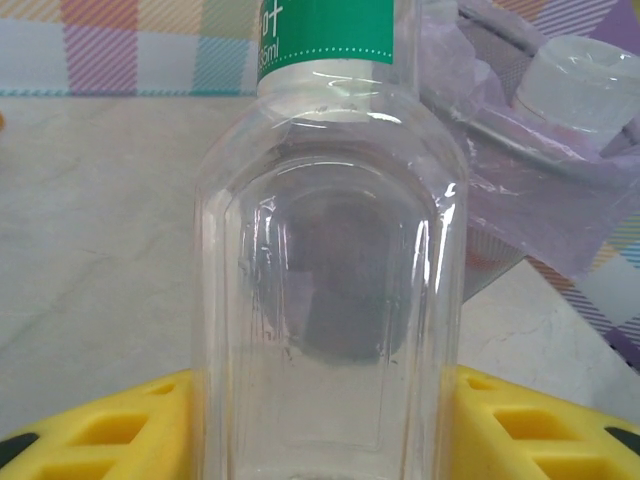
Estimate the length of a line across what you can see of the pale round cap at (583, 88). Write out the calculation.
Physical size ≈ 4.8 cm
Edge pixels: (565, 127), (605, 43)
Size in the image = √((605 − 565)² + (127 − 43)²) = 93 px
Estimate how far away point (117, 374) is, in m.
0.32
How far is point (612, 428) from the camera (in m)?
0.06
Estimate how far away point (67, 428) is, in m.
0.07
